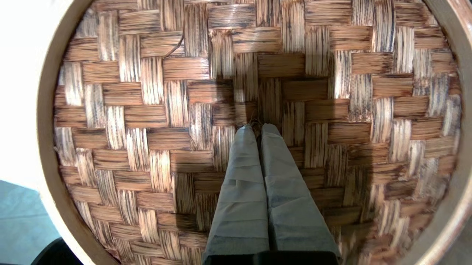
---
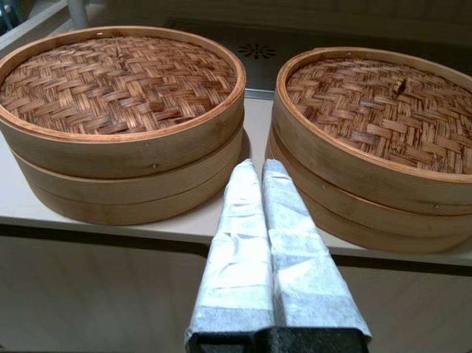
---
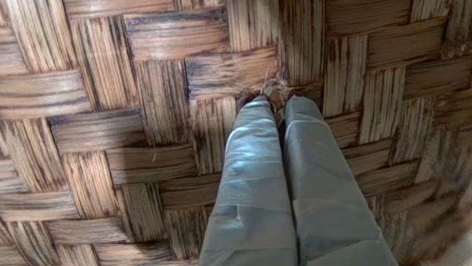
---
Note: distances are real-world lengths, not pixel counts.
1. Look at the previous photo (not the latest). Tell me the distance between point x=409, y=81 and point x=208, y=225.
about 29.6 centimetres
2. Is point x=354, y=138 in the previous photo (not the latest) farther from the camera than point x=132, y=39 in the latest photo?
yes
